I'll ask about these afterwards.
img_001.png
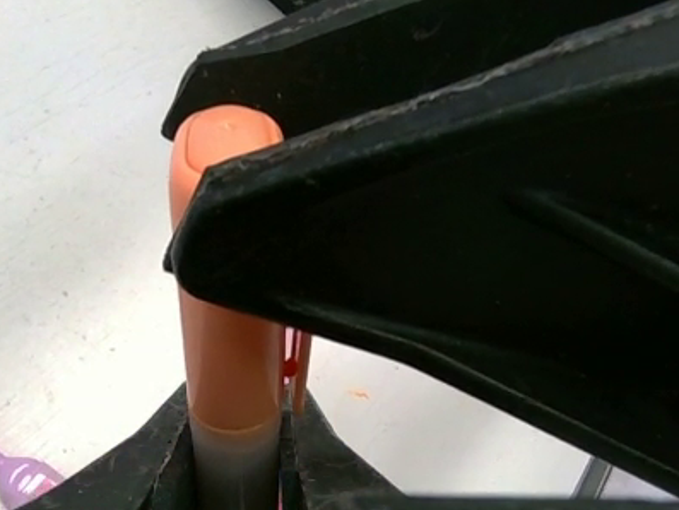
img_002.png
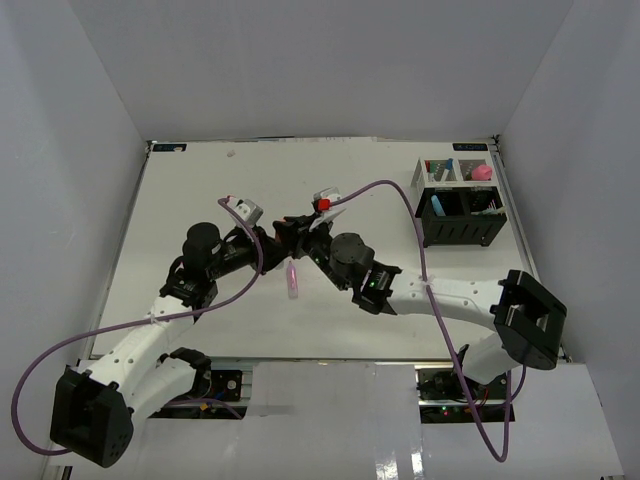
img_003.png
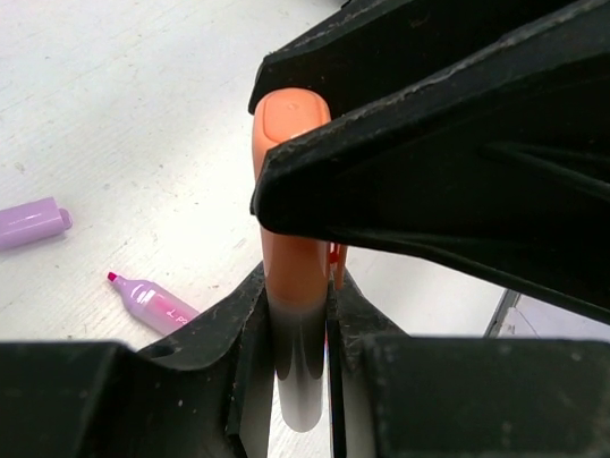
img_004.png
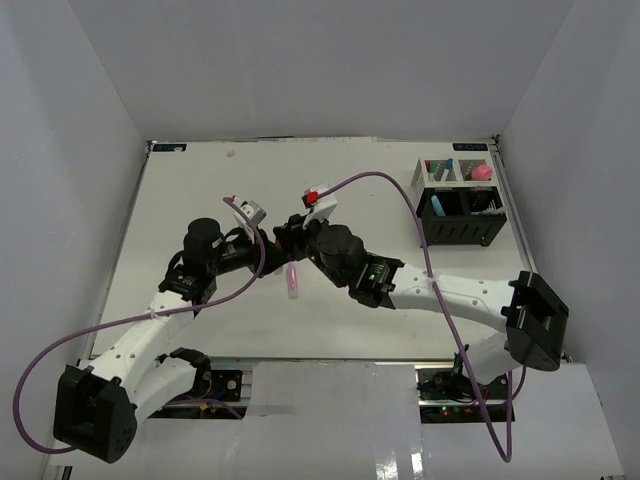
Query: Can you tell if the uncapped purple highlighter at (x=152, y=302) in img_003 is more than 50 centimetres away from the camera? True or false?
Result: False
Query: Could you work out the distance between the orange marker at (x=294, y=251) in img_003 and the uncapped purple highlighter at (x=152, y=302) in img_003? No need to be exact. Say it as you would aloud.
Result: Twenty-two centimetres
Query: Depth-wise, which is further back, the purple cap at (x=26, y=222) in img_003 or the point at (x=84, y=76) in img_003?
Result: The point at (x=84, y=76) in img_003
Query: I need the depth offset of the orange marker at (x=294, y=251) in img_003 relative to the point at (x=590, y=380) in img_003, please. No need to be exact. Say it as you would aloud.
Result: Six centimetres
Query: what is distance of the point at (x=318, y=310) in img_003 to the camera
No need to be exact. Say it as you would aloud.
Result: Eleven centimetres
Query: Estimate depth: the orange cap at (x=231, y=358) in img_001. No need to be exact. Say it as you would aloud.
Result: Nine centimetres
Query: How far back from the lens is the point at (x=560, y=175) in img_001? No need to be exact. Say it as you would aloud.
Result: Seven centimetres
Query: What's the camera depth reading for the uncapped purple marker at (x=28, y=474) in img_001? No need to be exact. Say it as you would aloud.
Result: Twenty-seven centimetres
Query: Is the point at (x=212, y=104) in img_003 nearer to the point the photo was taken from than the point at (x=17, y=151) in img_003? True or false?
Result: False
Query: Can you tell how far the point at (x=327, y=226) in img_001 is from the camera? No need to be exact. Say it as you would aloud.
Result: Seven centimetres
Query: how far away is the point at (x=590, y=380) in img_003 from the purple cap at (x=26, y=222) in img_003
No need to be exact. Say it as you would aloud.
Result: Thirty-one centimetres
